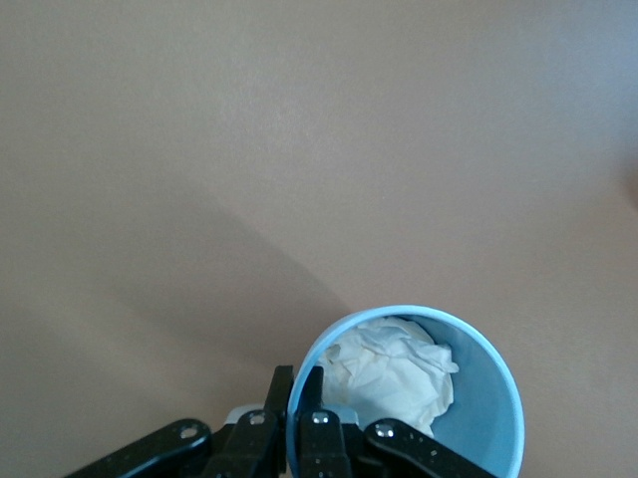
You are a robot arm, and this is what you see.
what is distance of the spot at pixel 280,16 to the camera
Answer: 237 millimetres
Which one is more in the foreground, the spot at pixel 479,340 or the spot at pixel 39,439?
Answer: The spot at pixel 479,340
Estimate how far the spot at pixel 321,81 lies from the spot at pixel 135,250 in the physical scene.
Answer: 156 millimetres
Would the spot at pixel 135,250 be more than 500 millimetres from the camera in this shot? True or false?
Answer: False
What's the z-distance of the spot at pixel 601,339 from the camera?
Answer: 268 millimetres
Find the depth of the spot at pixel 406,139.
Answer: 248 millimetres
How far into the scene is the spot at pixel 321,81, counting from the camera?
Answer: 242 millimetres
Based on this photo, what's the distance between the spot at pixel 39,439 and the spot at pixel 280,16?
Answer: 299 millimetres
